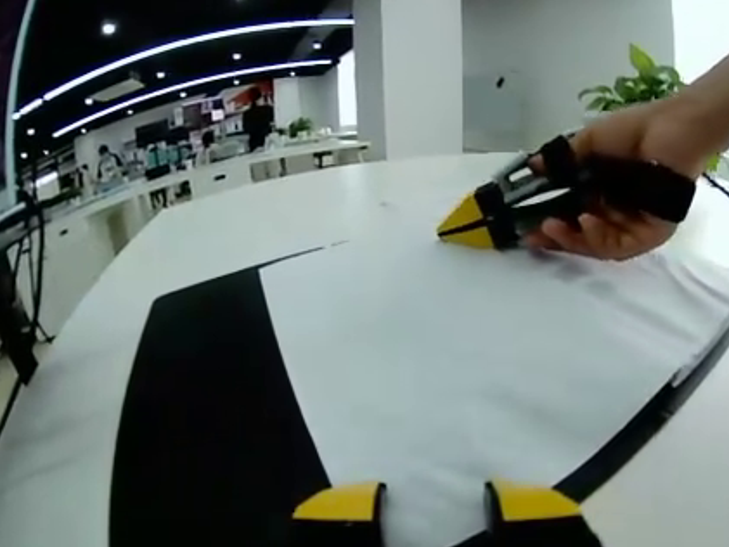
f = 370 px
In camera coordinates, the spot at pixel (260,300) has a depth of 278 millimeters.
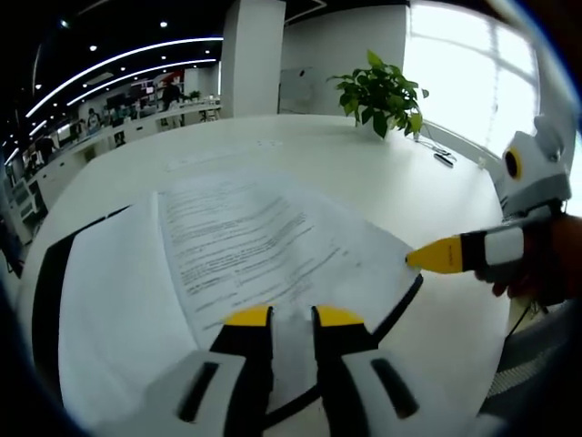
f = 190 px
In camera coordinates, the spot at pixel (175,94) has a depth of 2796 millimeters.
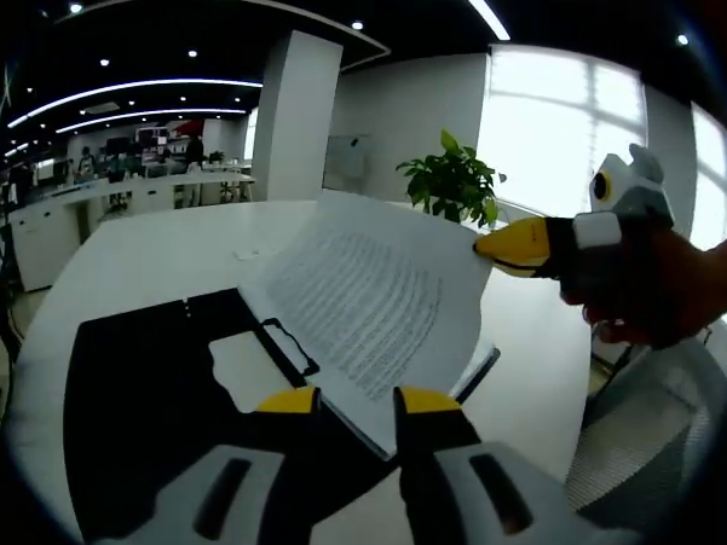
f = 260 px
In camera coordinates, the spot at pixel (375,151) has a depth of 3015 millimeters.
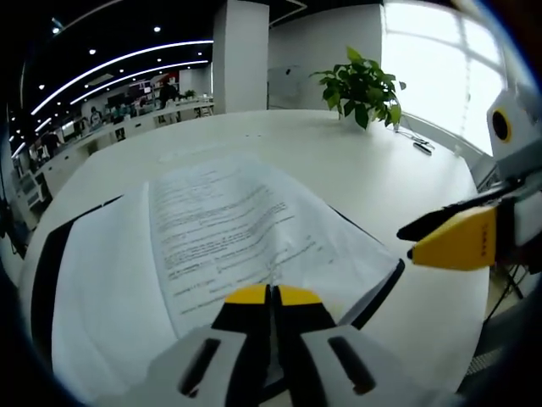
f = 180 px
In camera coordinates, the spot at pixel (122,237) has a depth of 148 millimeters.
